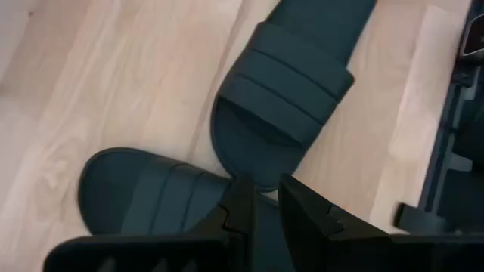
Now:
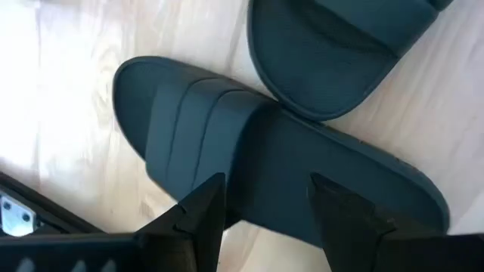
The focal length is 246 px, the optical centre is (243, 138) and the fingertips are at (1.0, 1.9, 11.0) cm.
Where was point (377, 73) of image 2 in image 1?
[296, 160]
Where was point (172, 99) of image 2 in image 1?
[155, 181]
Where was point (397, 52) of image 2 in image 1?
[304, 147]
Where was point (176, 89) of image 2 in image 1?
[159, 173]
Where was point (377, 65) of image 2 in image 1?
[295, 156]
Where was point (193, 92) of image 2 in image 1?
[176, 174]
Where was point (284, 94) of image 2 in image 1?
[238, 172]
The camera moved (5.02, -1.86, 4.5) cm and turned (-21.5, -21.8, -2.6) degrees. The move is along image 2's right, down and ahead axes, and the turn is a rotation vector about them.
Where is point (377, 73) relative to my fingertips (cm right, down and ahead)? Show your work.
In image 1: (296, 160)
Lens distortion: small, but the shift is too small to rely on once the turn is undone
Estimated depth ≈ 13.4 cm
Right of the camera = (x - centre x) * depth / focal length = (377 - 243) * 13.4 / 246 = 7.3 cm
Down from the camera = (y - centre y) * depth / focal length = (73 - 138) * 13.4 / 246 = -3.5 cm
From the fingertips = (right, down, depth) - fingertips = (7.3, -3.5, 13.4) - (1.0, 1.9, 11.0) = (6.3, -5.4, 2.4) cm
Between the fingers? no
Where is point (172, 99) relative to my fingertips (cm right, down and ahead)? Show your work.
In image 1: (155, 181)
Lens distortion: small
With the camera's turn undone = (155, 181) rotated by (21.5, 21.8, 2.6) degrees = (253, 85)
Shift in x = 253 - 172 = 81 px
Pixels from centre = 253 - 243 = 10 px
Depth = (focal length * move right - pixels from centre * move ahead) / shift = (246 * 5.02 - 10 * 4.5) / 81 = (1234.92 - 45) / 81 = 1189.92 / 81 = 14.7 cm
Right of the camera = (x - centre x) * depth / focal length = (172 - 243) * 14.7 / 246 = -4.2 cm
Down from the camera = (y - centre y) * depth / focal length = (99 - 138) * 14.7 / 246 = -2.3 cm
From the fingertips = (right, down, depth) - fingertips = (-4.2, -2.3, 14.7) - (1.0, 1.9, 11.0) = (-5.2, -4.2, 3.7) cm
Between the fingers? no
